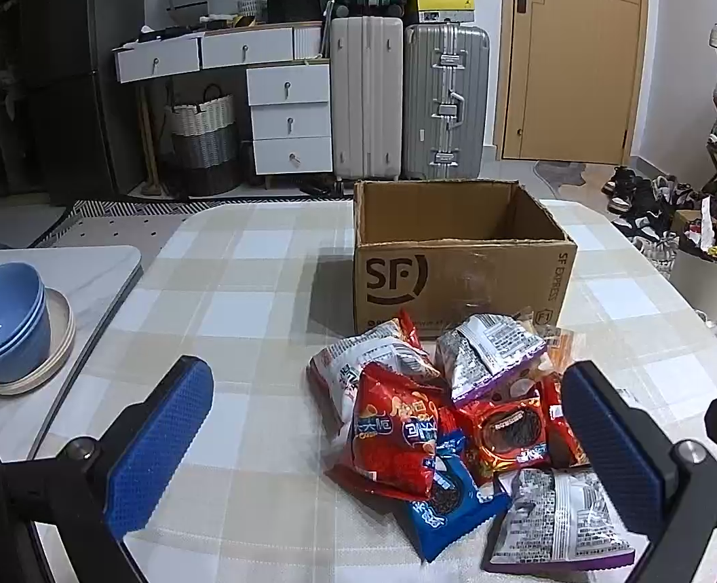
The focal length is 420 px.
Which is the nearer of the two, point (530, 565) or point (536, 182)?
point (530, 565)

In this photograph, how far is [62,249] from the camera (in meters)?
0.729

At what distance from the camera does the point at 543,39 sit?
179.9 cm

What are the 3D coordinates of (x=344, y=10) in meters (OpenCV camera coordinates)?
(-0.073, -1.104, 1.393)

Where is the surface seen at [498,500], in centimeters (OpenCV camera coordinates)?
(8.6, 13.6, 23.4)

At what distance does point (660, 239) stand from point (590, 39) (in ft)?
4.412

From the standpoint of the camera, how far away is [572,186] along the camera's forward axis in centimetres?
186.3

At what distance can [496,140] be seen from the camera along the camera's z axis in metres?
2.139

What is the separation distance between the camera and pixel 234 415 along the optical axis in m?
0.331

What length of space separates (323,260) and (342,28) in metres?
1.293

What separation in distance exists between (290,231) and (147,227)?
126.2 cm

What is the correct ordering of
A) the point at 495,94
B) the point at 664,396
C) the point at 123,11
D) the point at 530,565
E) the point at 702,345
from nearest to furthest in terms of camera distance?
the point at 530,565
the point at 664,396
the point at 702,345
the point at 123,11
the point at 495,94

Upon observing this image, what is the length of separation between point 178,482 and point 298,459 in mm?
96

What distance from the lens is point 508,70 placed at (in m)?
1.908

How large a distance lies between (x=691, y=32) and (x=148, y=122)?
2.856 metres

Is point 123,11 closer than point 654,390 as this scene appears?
No

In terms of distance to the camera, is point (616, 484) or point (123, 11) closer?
point (616, 484)

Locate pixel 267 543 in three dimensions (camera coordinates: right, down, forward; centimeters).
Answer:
(-6.3, 17.1, 24.1)

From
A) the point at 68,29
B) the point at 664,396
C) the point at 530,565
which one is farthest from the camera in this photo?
the point at 68,29

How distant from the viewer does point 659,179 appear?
1647 mm

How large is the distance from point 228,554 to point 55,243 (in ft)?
5.884

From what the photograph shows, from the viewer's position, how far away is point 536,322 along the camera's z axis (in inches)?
15.13

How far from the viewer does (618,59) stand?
182.9cm
